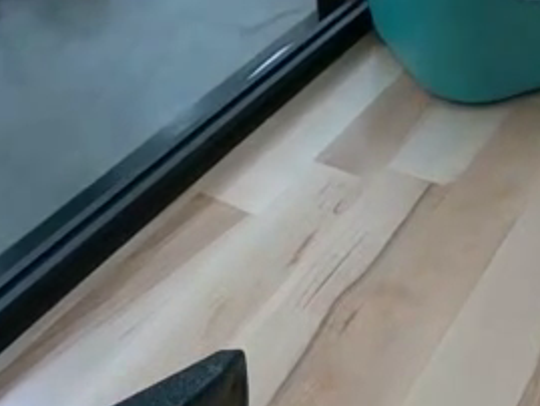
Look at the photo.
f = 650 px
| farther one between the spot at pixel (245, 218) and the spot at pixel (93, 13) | the spot at pixel (93, 13) |
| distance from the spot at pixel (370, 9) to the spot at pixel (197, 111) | 5.7 in |
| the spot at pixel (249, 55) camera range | 91.4 in |
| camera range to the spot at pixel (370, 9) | 18.5 in |
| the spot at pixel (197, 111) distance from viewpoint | 17.5 in |
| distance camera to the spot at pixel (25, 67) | 98.6 in |
